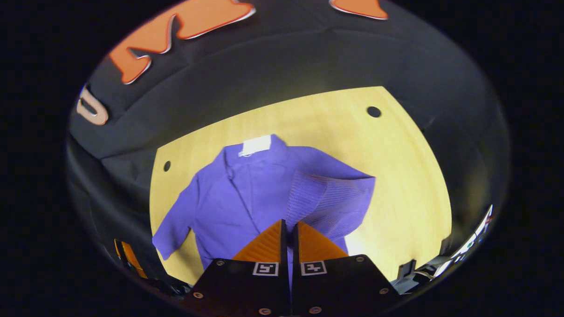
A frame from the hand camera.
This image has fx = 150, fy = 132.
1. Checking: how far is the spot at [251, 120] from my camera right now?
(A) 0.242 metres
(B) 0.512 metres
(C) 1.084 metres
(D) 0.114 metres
B
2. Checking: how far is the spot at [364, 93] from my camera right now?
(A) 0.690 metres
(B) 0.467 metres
B
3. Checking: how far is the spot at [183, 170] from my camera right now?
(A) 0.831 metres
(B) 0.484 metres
B
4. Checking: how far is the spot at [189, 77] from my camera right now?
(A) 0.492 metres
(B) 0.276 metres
B
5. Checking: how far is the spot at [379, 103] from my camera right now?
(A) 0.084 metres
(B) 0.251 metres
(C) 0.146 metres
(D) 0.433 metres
D
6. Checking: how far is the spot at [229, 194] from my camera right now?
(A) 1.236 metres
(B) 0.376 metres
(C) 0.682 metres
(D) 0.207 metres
B
